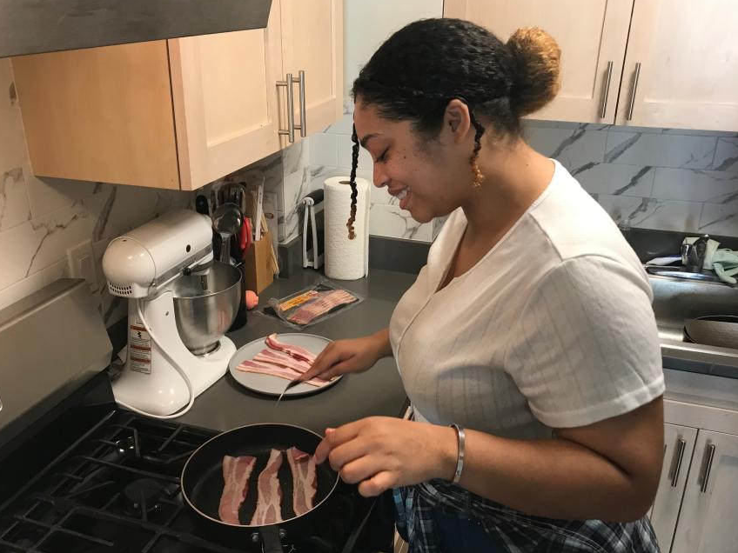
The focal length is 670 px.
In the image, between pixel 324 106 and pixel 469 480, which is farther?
pixel 324 106

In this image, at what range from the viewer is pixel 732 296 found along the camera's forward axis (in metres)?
1.93

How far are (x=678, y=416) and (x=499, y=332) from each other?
3.28 ft

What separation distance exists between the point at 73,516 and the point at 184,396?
34 centimetres

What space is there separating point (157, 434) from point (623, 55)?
136cm

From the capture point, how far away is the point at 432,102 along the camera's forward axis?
0.92 m

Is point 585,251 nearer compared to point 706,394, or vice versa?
point 585,251

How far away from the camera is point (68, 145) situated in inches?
47.1

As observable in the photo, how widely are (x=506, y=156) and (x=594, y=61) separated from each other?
0.83 metres

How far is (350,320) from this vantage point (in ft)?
5.95

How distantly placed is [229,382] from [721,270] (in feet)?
4.68

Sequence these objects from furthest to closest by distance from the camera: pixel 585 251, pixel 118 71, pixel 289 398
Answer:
1. pixel 289 398
2. pixel 118 71
3. pixel 585 251

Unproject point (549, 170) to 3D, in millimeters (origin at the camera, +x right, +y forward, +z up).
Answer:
(269, 1006, 158)

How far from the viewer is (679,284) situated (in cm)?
198

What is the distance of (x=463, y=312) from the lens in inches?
38.8

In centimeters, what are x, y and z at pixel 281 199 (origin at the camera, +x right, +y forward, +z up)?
(-26, 195, 22)

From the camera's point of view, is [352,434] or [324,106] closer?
[352,434]

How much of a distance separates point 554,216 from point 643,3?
91cm

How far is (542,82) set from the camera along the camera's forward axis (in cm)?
100

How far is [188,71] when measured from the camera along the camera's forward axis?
111 centimetres

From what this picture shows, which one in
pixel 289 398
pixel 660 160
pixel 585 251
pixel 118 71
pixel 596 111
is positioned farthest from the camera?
pixel 660 160

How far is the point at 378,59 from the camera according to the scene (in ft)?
3.19

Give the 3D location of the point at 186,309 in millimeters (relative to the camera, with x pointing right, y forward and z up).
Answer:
(-390, 1420, -72)
